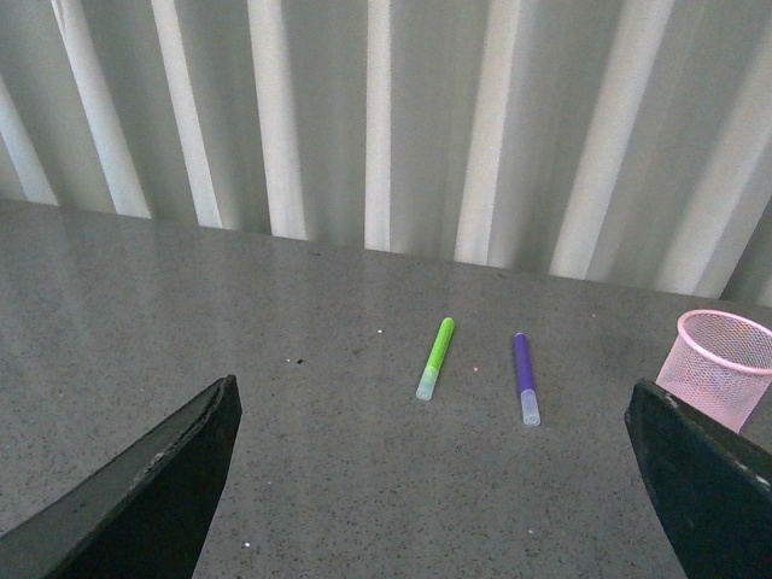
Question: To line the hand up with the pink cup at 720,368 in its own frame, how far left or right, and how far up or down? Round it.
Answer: right 28 centimeters and down 19 centimeters

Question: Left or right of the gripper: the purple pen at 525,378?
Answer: right

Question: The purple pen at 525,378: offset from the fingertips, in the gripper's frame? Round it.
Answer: right 14 centimeters, down 25 centimeters and forward 31 centimeters

